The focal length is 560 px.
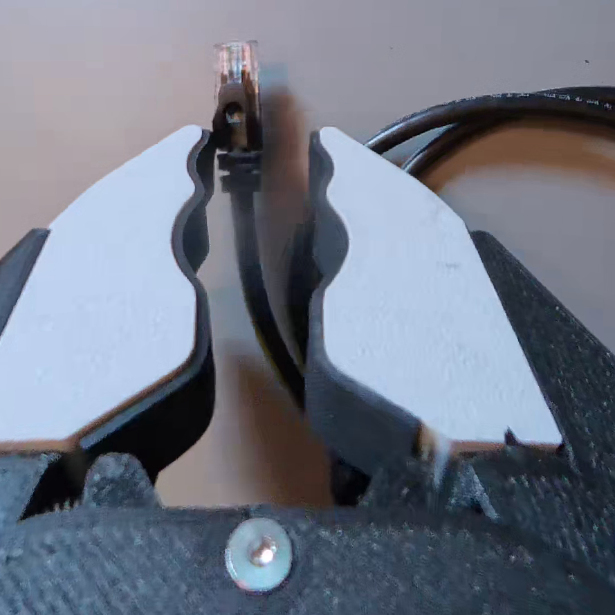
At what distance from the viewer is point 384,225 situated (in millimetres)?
96

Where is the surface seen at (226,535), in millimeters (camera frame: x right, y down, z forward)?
(-8, 20, 57)

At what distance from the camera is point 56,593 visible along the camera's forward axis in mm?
53

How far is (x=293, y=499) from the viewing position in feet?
0.56

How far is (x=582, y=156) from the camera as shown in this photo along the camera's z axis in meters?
0.14

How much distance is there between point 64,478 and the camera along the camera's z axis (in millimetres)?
68

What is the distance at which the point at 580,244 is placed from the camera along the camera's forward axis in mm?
150

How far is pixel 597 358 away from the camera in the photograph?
80 mm

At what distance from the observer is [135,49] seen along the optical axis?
0.14 meters

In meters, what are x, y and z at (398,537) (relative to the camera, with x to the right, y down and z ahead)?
(0.008, 0.020, 0.058)

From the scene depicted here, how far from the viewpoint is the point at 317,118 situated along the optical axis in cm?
14.7
